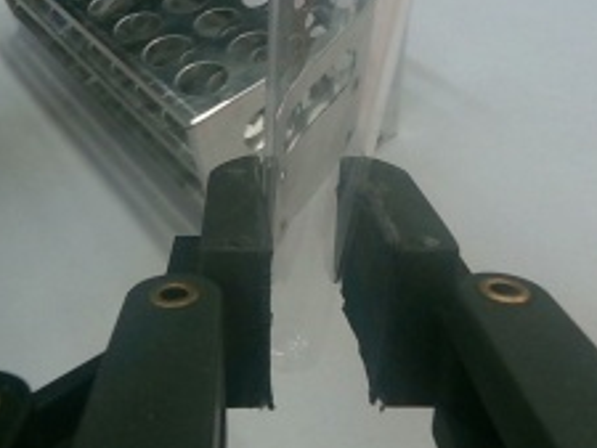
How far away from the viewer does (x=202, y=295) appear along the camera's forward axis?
0.240 feet

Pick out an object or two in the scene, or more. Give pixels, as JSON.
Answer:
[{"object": "glass tube", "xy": [338, 54]}]

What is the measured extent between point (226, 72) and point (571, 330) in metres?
0.158

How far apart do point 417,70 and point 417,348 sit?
0.249 meters

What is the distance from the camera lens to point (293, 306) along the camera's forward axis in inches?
3.86

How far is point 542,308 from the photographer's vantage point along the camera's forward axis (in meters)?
0.073

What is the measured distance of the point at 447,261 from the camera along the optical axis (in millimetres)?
79

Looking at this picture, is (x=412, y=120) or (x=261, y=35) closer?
(x=261, y=35)

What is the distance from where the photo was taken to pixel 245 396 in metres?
0.082

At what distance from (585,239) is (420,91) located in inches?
4.26

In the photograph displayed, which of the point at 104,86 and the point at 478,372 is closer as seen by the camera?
the point at 478,372

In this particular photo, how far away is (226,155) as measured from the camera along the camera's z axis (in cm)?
20.6

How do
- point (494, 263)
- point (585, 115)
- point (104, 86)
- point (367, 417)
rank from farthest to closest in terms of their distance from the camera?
1. point (585, 115)
2. point (104, 86)
3. point (494, 263)
4. point (367, 417)

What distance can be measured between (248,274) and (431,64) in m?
0.258

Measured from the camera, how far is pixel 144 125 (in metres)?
0.238

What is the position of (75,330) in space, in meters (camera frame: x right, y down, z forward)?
(-0.089, 0.042, 0.226)

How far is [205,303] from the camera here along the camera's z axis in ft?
0.235

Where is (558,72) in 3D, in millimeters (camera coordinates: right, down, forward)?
(130, -76, 296)
